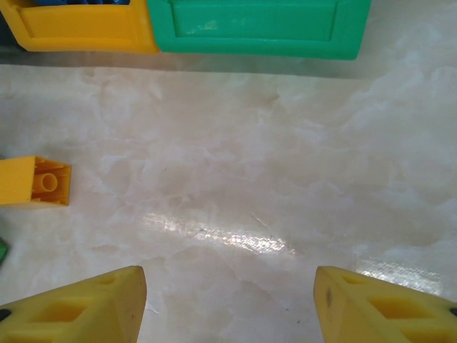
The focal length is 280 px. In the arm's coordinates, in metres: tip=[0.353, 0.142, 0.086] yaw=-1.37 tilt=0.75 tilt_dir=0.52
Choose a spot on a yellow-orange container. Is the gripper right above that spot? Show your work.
Yellow-orange container: pixel (78, 32)
Where the gripper would land: (265, 266)
Error right in the image ~ -0.115 m
Error up in the image ~ 0.154 m
Image right, in the arm's axes = (cos(yaw), sin(yaw)) = (cos(-1.37), sin(-1.37)) = (0.199, -0.980)
Image up, in the arm's axes = (-sin(yaw), cos(yaw)) = (0.980, 0.199)
Move = error right * image right + error up * image up = -0.115 * (0.199, -0.980) + 0.154 * (0.980, 0.199) = (0.128, 0.143) m
Target = tip + move = (0.353, 0.142) + (0.128, 0.143) = (0.481, 0.285) m
Distance to move = sqrt(0.128**2 + 0.143**2) = 0.192 m
Lined up (within 0.02 m)? 0.192 >= 0.02, so no
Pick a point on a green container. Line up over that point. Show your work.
Green container: pixel (257, 28)
Where the gripper would land: (265, 266)
Error right in the image ~ 0.007 m (measured parallel to the ground, though from here the point appears left of the landing spot)
Error up in the image ~ 0.127 m
Image right, in the arm's axes = (cos(yaw), sin(yaw)) = (cos(-1.37), sin(-1.37)) = (0.199, -0.980)
Image up, in the arm's axes = (-sin(yaw), cos(yaw)) = (0.980, 0.199)
Move = error right * image right + error up * image up = 0.007 * (0.199, -0.980) + 0.127 * (0.980, 0.199) = (0.126, 0.018) m
Target = tip + move = (0.353, 0.142) + (0.126, 0.018) = (0.479, 0.160) m
Distance to move = sqrt(0.126**2 + 0.018**2) = 0.127 m
Lined up before the move (within 0.02 m)? 0.127 >= 0.02, so no
